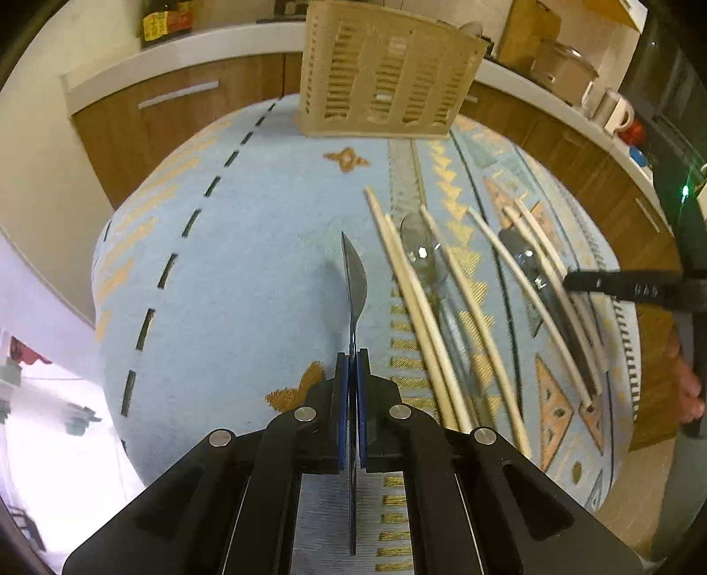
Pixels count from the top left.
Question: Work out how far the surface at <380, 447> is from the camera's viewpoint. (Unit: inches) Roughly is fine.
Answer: 3 in

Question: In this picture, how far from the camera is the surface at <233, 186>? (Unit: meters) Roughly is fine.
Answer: 0.19 m

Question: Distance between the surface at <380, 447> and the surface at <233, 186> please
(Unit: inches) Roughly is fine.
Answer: 8 in

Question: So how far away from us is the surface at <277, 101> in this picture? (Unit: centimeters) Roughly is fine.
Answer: 28 cm

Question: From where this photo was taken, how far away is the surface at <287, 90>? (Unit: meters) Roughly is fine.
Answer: 0.35 m

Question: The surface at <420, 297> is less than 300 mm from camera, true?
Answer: yes

